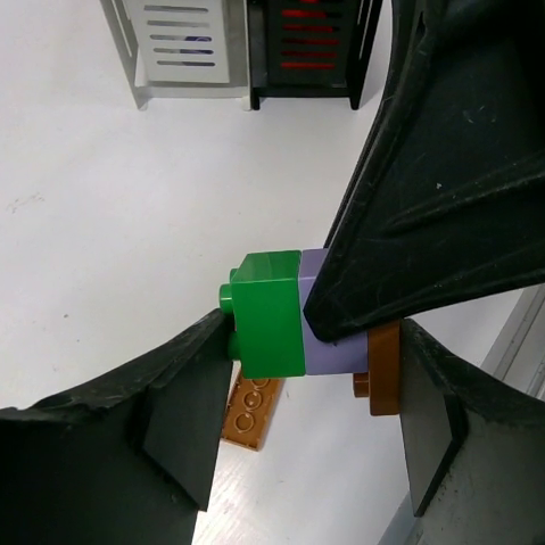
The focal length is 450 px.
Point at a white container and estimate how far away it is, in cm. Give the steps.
Position in the image: (184, 51)
Edges: (120, 54), (247, 54)
Size in the image = 247 − 120 = 127 px
Physical size ≈ 10.7 cm
Depth = focal length × physical size ÷ size in the image = 450 × 10.7 ÷ 127 = 37.9 cm
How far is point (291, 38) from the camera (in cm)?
38.5
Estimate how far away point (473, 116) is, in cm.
10.0
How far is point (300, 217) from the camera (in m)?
0.397
